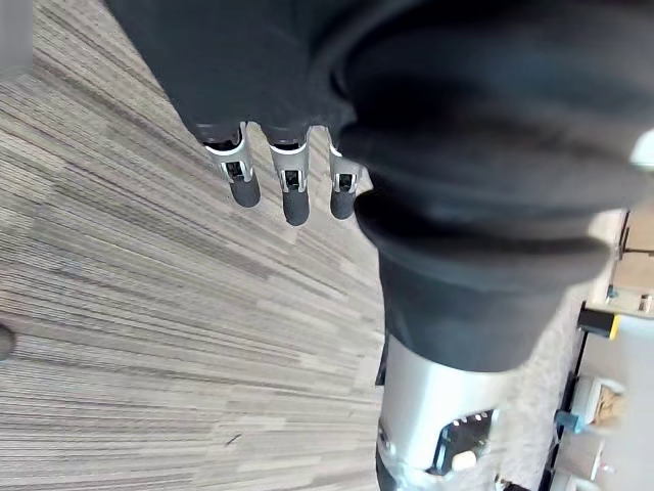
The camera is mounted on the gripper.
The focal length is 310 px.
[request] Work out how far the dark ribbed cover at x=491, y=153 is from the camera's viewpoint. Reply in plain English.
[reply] About 1.9 inches.
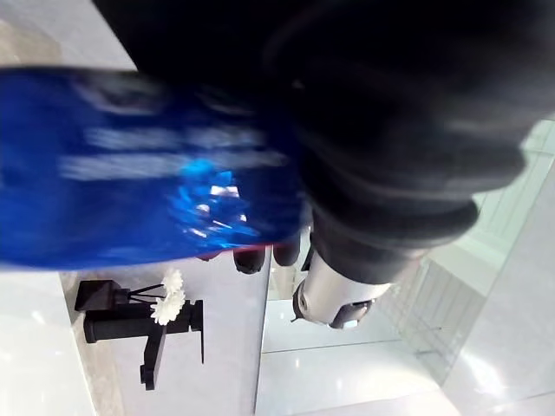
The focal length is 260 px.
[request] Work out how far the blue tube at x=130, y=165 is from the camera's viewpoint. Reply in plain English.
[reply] About 3.0 inches.
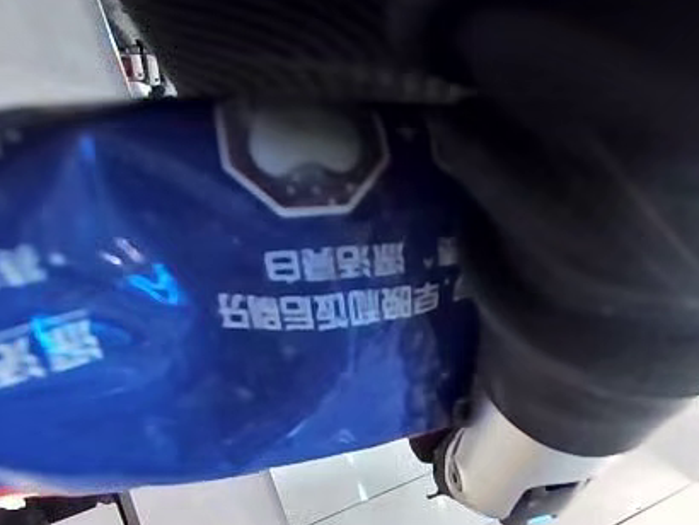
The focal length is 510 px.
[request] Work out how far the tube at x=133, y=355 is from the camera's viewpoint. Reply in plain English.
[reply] About 3.0 inches.
